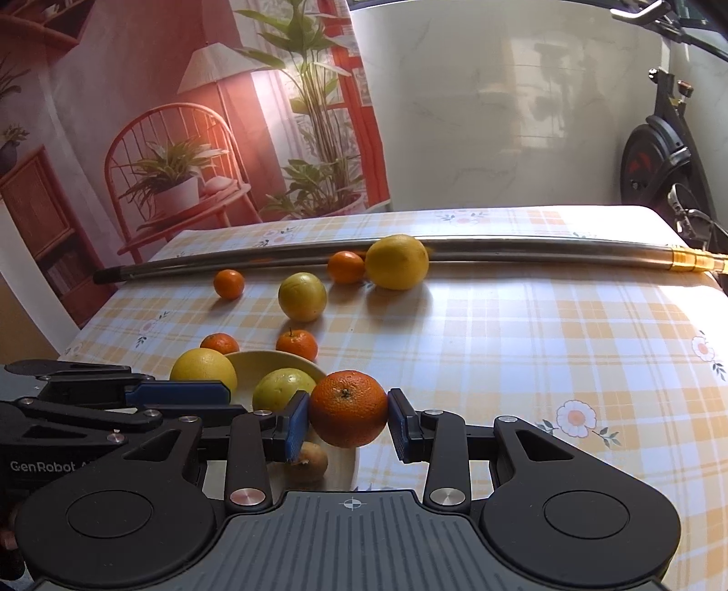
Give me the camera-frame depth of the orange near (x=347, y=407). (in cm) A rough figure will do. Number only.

13

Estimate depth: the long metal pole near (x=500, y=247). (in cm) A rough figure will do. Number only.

32

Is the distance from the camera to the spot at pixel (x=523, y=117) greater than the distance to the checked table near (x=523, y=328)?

Yes.

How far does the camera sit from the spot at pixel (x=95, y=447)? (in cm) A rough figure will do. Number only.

8

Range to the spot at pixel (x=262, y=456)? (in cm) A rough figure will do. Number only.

8

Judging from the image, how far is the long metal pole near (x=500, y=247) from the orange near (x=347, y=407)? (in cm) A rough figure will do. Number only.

27

